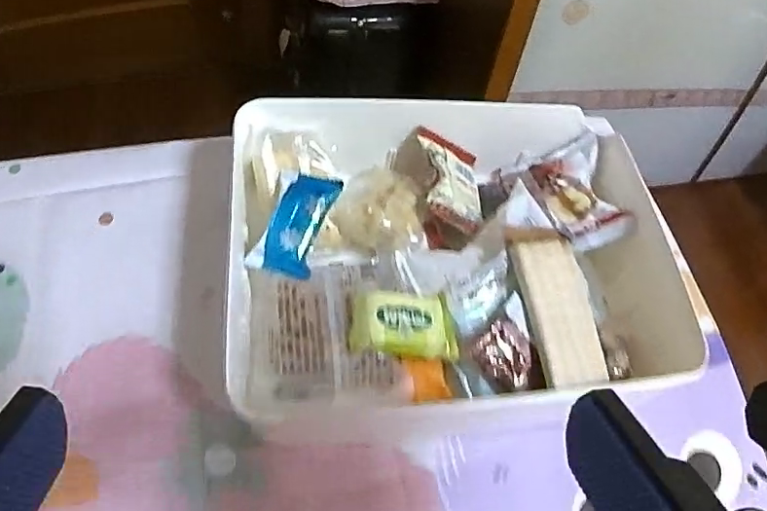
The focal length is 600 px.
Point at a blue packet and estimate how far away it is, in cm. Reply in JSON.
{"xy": [305, 203], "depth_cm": 42.3}
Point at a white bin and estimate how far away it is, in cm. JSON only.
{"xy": [640, 278], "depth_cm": 41.1}
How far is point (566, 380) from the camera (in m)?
0.362
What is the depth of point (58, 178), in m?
0.513
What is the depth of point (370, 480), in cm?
37.1
